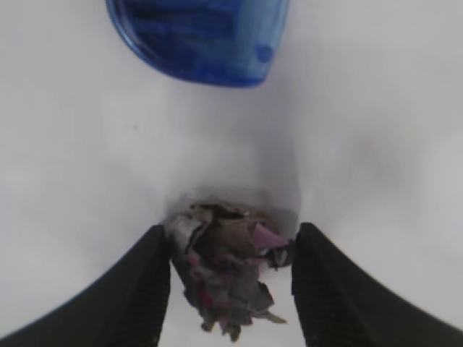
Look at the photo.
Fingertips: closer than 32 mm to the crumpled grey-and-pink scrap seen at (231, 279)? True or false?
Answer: True.
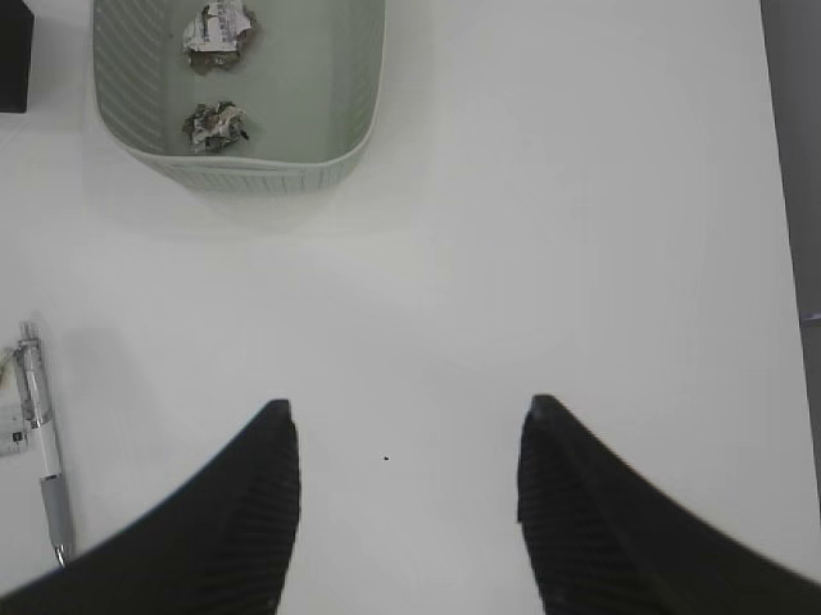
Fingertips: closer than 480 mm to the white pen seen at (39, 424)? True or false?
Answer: True.
